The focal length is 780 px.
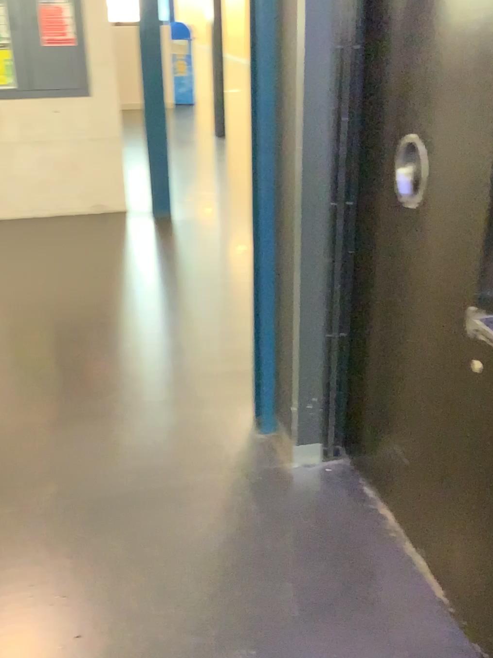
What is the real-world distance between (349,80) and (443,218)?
2.18 feet

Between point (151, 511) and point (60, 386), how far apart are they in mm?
1000

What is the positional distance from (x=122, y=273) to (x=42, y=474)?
6.76 feet

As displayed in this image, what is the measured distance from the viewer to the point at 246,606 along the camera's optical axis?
2135 mm

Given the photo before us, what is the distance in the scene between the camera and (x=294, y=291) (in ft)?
8.42

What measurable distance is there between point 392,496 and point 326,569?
0.33 metres

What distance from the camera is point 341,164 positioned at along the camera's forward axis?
7.95ft

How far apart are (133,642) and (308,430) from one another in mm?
1018

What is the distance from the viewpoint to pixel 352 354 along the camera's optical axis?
2.67 meters

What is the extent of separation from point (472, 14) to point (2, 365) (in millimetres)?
2593

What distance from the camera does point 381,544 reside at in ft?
7.75

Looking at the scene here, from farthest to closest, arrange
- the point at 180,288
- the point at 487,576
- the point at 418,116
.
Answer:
the point at 180,288, the point at 418,116, the point at 487,576

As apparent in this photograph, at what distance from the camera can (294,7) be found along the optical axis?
2192 mm

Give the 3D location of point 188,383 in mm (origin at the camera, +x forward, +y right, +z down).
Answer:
(3363, -250, 235)

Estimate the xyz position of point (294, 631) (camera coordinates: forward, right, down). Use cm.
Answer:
(204, 13, 81)

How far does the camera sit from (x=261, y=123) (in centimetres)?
238

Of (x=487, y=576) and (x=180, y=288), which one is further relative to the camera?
(x=180, y=288)

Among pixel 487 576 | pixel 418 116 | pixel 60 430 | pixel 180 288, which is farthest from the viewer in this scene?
pixel 180 288

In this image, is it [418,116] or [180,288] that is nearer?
[418,116]

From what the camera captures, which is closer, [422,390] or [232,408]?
[422,390]

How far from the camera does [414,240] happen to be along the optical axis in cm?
211

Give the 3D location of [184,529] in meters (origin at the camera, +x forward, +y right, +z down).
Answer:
(2.45, -0.20, 0.63)

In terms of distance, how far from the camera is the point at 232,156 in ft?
8.74
